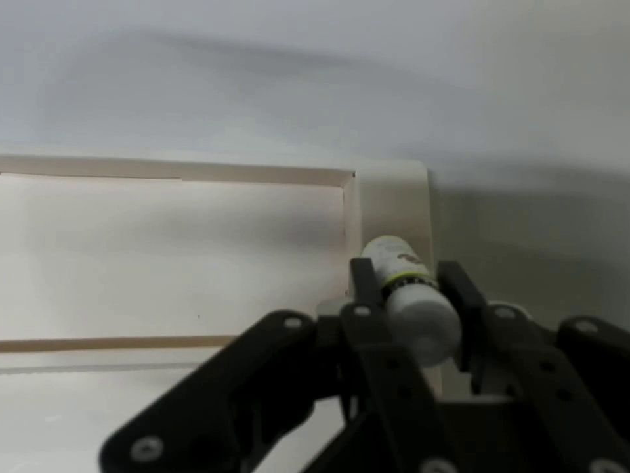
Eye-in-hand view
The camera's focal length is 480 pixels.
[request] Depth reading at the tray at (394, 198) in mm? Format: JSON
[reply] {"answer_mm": 232}
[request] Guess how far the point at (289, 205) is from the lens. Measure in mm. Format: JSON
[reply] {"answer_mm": 247}
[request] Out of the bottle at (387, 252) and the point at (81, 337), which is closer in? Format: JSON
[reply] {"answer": "bottle at (387, 252)"}
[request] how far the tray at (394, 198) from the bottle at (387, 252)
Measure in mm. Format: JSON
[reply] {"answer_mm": 60}
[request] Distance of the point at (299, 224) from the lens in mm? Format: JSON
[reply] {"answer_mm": 247}
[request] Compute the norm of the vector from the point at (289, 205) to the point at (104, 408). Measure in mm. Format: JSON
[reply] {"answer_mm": 127}
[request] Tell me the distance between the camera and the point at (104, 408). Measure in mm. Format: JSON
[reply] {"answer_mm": 216}
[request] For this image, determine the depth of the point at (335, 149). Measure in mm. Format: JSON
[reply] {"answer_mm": 259}
